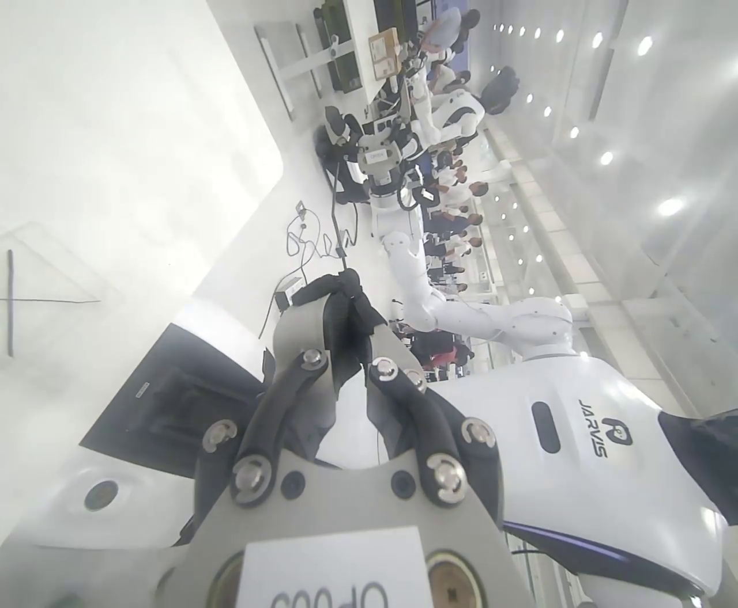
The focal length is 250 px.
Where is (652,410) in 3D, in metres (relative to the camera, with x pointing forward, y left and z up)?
(0.376, -0.435, -0.158)

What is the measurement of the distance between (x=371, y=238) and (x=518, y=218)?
439.9 cm

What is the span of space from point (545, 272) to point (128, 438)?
21.903 feet

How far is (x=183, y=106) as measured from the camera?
1.287 feet

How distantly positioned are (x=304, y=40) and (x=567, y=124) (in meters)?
5.626

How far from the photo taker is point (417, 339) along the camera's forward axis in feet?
13.323

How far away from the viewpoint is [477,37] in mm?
5077

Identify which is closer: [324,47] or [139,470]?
[139,470]

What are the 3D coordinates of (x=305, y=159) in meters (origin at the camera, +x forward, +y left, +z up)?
(2.070, 0.396, 1.149)

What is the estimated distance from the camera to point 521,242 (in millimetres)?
5824

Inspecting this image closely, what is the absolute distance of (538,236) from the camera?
218.75 inches

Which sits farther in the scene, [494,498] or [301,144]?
[301,144]

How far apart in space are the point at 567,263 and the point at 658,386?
2.388 m

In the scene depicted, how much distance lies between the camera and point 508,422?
1.301 ft

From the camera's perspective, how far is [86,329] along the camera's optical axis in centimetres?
27.1

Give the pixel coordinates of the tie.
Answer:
(335, 218)

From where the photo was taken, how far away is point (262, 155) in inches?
21.94

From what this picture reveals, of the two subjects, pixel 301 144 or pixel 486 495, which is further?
pixel 301 144
